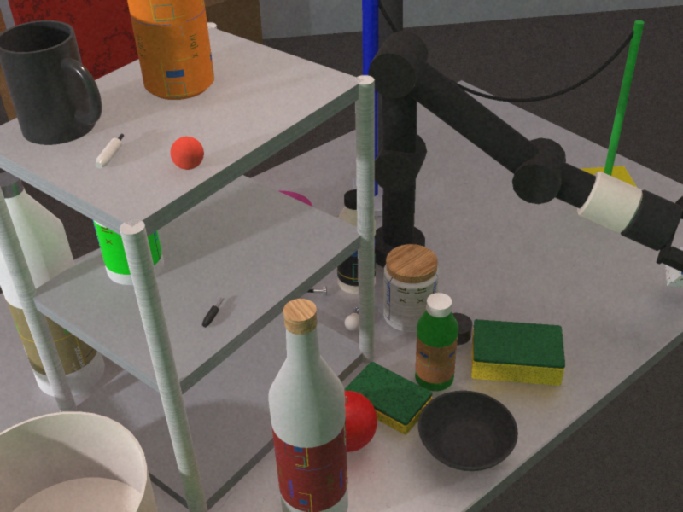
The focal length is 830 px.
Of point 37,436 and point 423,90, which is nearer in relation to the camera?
point 37,436

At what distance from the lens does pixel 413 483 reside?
96.6cm

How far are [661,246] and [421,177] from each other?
46.9cm

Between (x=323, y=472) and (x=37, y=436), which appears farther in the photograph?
(x=37, y=436)

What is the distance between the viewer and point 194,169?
2.424ft

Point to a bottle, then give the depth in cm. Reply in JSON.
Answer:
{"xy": [436, 344], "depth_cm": 101.9}

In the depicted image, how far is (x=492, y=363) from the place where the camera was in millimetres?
1062

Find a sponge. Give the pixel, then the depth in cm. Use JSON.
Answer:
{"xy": [391, 396], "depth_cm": 103.6}

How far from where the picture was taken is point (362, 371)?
1.07 m

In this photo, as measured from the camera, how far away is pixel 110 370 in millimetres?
1116

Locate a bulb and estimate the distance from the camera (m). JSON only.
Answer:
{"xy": [353, 321], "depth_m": 1.148}

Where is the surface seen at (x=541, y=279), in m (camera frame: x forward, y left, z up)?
(1.236, -0.297, -0.035)

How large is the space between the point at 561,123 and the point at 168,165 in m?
2.31

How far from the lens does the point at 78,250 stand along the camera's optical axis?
236.7cm

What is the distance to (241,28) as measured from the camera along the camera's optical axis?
9.255 ft

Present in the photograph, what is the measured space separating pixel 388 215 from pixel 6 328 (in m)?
0.57

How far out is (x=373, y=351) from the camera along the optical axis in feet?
3.63

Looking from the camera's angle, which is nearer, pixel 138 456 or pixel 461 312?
pixel 138 456

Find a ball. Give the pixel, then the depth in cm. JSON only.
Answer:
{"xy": [187, 153], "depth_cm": 71.8}

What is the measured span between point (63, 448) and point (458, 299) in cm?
57.3

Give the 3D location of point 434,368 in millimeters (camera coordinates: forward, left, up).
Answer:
(1046, -116, -141)
